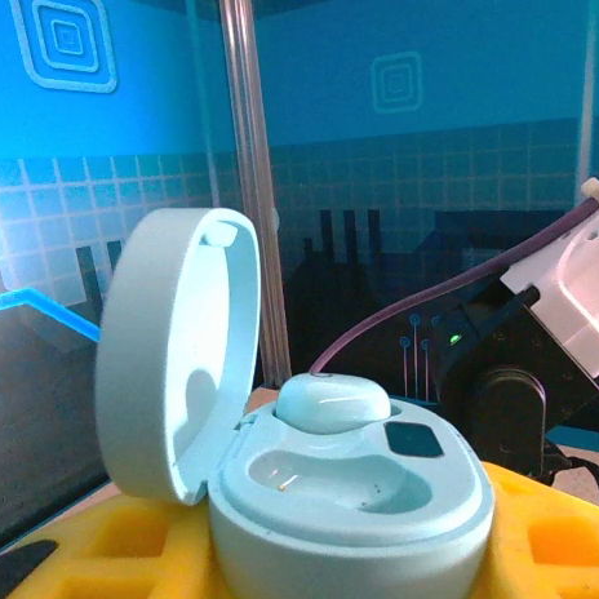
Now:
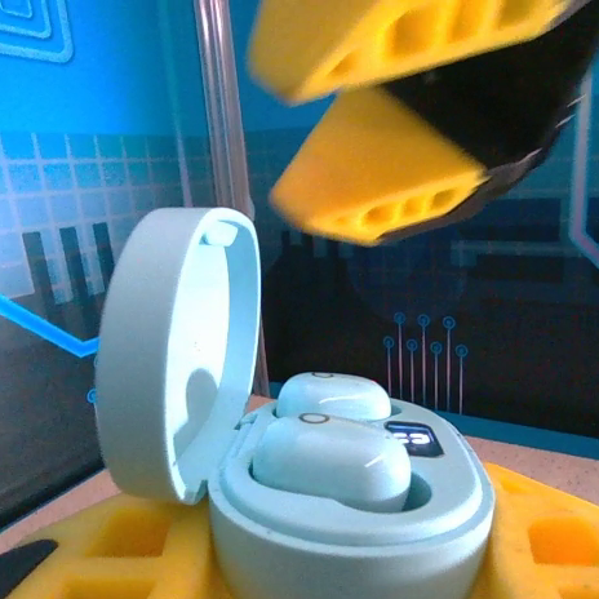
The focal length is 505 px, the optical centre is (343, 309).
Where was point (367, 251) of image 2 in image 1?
[384, 256]
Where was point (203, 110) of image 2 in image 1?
[231, 127]
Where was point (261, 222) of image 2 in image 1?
[284, 230]
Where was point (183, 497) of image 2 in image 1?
on the gripper
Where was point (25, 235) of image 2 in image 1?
[78, 249]
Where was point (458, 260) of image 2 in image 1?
[469, 265]
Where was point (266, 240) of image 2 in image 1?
[290, 246]
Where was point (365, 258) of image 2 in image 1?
[383, 264]
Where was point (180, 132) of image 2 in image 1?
[210, 148]
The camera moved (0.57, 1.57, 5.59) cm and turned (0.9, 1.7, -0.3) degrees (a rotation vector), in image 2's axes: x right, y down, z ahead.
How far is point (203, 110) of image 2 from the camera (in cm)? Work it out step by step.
Match in image 1: (231, 127)
Lens distortion: small
Corrected for the turn = (231, 127) rotated by (-0.9, -1.7, 0.3) degrees = (217, 134)
Shift in y = 134 − 110 = 24 px
Pixels from centre = 134 − 309 = -175 px
Depth = (focal length × move down − pixels from centre × move ahead) ÷ shift = (505 × 1.57 − (-175) × 5.59) ÷ 24 = (792.85 − (-978.25)) ÷ 24 = 1771.1 ÷ 24 = 73.8 cm
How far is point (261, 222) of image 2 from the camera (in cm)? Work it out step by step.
Match in image 1: (284, 230)
Lens distortion: small
Corrected for the turn = (284, 230) rotated by (-0.9, -1.7, 0.3) degrees = (269, 237)
Shift in y = 237 − 222 = 15 px
Pixels from centre = 237 − 309 = -72 px
Depth = (focal length × move down − pixels from centre × move ahead) ÷ shift = (505 × 1.57 − (-72) × 5.59) ÷ 15 = (792.85 − (-402.48)) ÷ 15 = 1195.33 ÷ 15 = 79.7 cm
